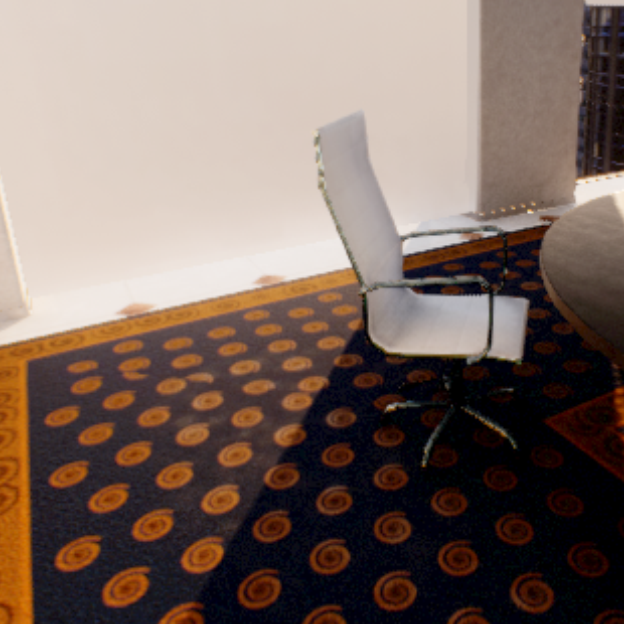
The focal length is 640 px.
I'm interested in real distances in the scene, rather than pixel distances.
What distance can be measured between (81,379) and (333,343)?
1.11 m

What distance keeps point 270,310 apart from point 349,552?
1.81 meters

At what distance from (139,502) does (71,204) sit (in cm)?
6008

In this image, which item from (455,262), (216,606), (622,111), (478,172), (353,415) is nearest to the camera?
(216,606)

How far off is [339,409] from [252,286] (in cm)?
149

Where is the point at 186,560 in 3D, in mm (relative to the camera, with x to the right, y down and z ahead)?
(-332, 702, 2108)

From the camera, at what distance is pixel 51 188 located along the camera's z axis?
5753 centimetres

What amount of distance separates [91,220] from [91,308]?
58.7 m

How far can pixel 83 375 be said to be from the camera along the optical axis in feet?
10.6

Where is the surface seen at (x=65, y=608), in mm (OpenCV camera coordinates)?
(-620, 769, 2024)

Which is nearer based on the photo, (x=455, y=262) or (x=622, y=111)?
(x=455, y=262)

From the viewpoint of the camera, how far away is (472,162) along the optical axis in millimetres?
4710

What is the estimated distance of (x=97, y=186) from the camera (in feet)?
192

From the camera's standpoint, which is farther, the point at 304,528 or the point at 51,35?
the point at 51,35

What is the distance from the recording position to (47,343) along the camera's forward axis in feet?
11.7

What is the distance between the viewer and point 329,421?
8.66 feet

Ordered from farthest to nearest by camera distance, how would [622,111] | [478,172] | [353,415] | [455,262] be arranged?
[622,111] > [478,172] > [455,262] > [353,415]

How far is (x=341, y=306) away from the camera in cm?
361

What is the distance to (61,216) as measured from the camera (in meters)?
58.7

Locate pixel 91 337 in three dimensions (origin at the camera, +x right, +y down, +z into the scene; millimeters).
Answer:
(-1054, 91, 3583)

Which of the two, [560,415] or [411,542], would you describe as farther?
[560,415]

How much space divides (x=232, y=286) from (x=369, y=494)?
207cm

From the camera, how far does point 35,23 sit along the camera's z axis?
2065 inches
